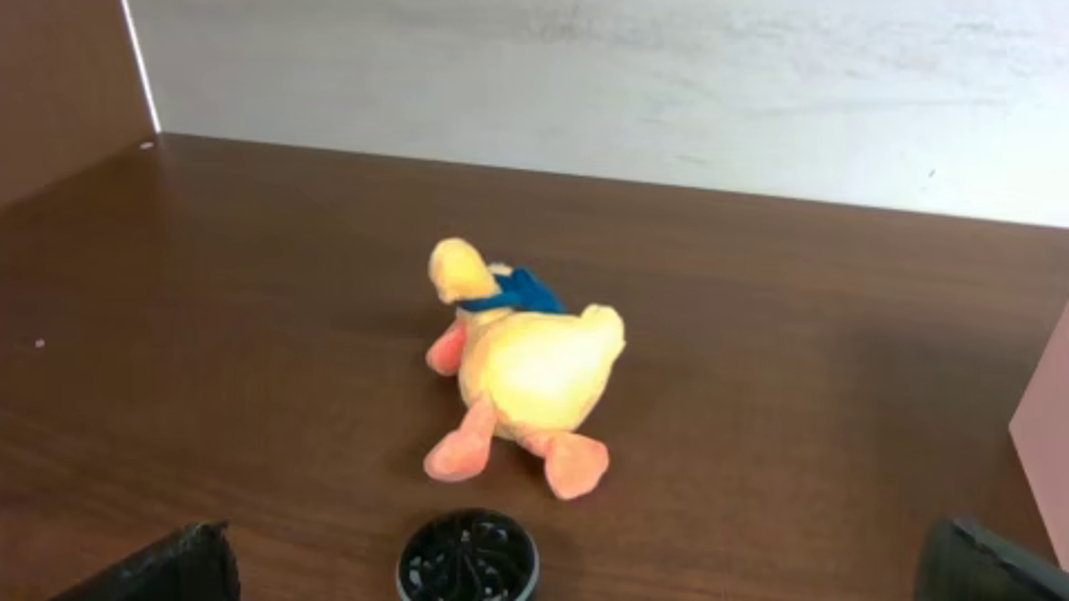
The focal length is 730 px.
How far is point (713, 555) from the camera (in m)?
0.299
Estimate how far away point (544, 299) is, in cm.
36.5
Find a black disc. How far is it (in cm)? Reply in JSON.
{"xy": [468, 575], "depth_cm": 25.8}
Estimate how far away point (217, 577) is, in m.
0.091
